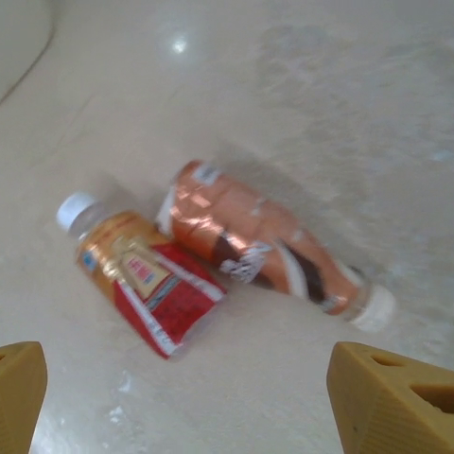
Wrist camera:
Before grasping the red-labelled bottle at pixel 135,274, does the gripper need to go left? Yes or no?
yes

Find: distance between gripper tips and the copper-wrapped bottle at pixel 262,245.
145 mm

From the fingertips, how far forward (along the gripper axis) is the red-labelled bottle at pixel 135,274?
122 mm

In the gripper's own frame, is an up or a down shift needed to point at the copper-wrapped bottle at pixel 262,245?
down

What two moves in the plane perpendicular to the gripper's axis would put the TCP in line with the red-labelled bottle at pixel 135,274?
left: 32 mm; down: 58 mm

